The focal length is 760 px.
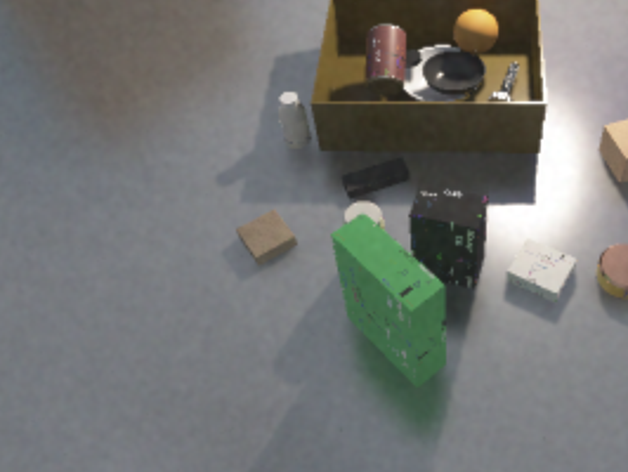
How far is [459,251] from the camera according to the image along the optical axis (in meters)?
1.114

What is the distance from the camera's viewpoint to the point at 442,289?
943 mm

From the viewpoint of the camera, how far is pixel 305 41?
159.8cm

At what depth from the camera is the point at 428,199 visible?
3.609 ft

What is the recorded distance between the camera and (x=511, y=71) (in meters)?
1.411

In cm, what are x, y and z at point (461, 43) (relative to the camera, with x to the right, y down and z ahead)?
(27.6, -35.9, 139.4)

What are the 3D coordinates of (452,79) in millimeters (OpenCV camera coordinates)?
(262, -297, 1416)

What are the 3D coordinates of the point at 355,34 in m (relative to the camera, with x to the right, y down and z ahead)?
(0.086, -0.410, 1.545)

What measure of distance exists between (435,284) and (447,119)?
1.454 ft

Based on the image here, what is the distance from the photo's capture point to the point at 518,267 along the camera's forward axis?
116.0 centimetres

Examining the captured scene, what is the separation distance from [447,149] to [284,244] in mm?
345

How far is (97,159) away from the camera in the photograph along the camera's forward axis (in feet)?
4.820

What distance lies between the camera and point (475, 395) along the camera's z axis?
1.076m

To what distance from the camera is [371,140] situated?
4.468 ft
